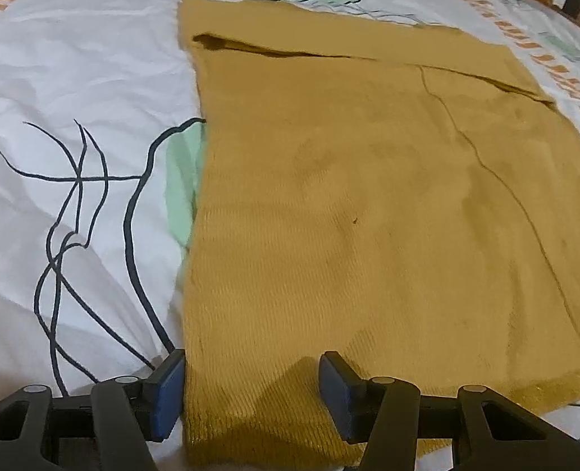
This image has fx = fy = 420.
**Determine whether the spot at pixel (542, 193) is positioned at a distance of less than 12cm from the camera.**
no

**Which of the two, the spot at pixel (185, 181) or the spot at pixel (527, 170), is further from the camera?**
the spot at pixel (527, 170)

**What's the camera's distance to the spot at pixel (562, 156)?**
33.3cm

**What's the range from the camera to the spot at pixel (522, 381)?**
17.0cm

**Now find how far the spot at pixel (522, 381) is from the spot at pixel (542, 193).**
17.2cm

